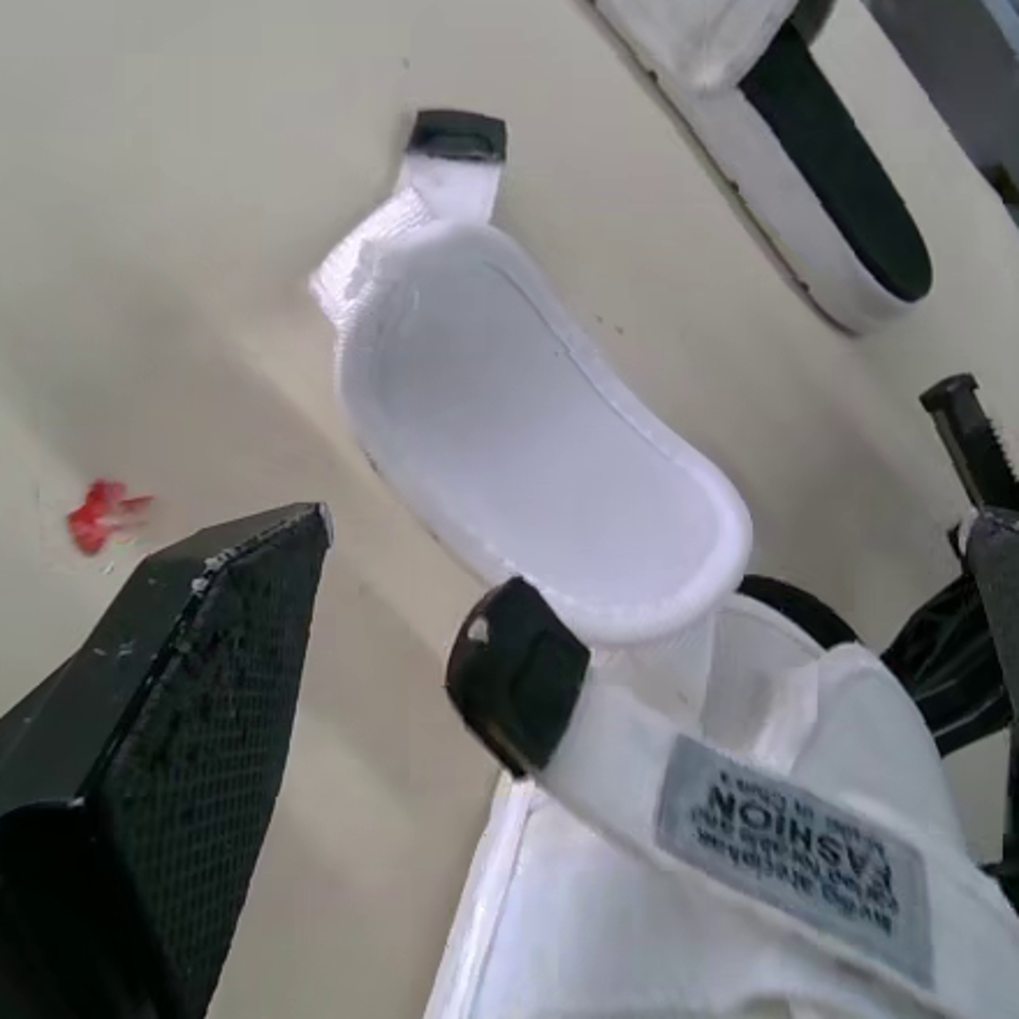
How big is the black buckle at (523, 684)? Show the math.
Physical size ≈ 1.6 cm
Edge pixels: (468, 619), (564, 731)
Apparent size = √((564 - 468)² + (731 - 619)²) = 148 px
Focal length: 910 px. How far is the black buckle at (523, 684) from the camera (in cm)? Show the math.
Distance = focal length × physical size / apparent size = 910 × 1.6 / 148 = 9.8 cm
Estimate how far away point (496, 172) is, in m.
0.216
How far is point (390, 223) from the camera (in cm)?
19.0
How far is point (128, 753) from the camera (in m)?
0.060
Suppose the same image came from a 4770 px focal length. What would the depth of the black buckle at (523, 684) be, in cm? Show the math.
Distance = focal length × physical size / apparent size = 4770 × 1.6 / 148 = 51.6 cm
